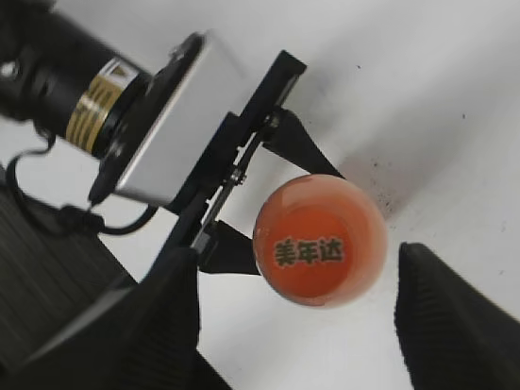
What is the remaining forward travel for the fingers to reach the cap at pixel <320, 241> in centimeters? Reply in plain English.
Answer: Something like 2.9 cm.
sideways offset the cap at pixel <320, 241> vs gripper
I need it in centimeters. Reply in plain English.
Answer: From here, 0.7 cm right.
